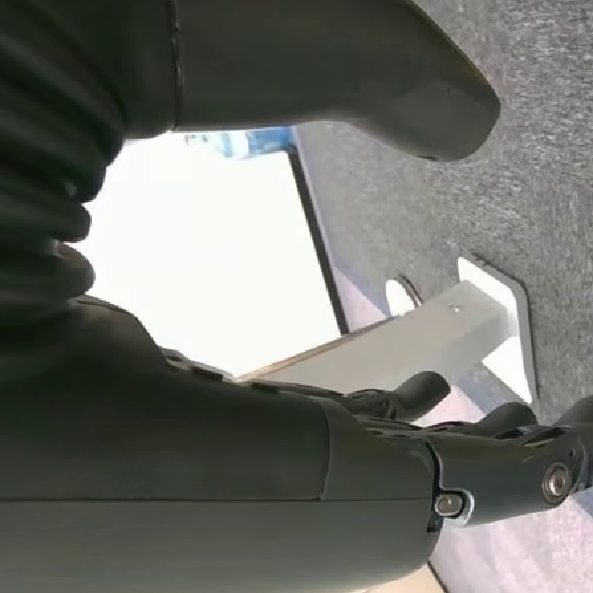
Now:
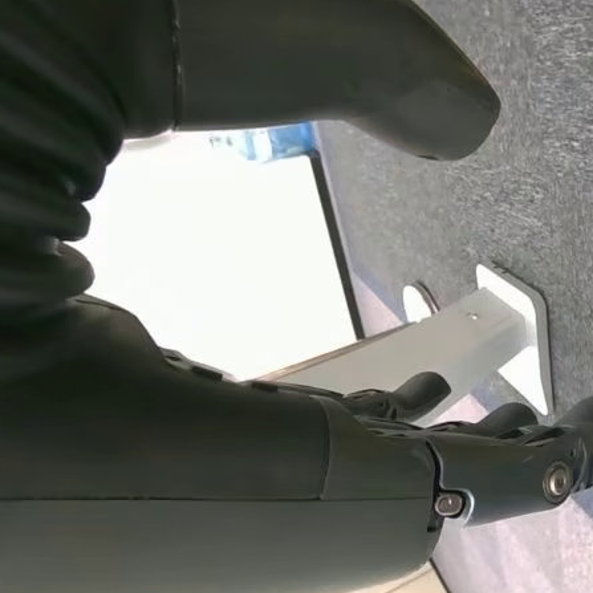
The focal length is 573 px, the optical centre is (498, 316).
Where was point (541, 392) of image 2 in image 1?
[525, 381]
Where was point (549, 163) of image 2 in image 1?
[526, 157]
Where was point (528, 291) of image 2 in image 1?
[509, 282]
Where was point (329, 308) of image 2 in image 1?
[312, 304]
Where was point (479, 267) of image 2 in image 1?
[460, 259]
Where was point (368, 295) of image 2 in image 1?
[350, 289]
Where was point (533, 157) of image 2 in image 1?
[511, 150]
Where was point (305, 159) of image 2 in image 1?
[283, 155]
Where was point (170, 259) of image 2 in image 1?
[148, 259]
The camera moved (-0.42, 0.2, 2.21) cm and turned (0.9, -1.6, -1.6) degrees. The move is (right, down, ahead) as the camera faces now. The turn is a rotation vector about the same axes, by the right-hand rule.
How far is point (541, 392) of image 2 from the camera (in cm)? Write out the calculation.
Same point in image 1: (525, 381)
Lens distortion: small
Corrected for the turn = (525, 381) rotated by (-0.9, 1.6, 1.6) degrees = (539, 391)
Disparity in x = 539 - 541 = -2 px, too small to triangulate
Depth ≈ 152.0 cm
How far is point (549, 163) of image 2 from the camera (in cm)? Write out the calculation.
Same point in image 1: (526, 157)
Lens distortion: small
Corrected for the turn = (526, 157) rotated by (-0.9, 1.6, 1.6) degrees = (546, 167)
Disparity in y = 167 - 163 = 4 px, too small to triangulate
Depth ≈ 114.3 cm
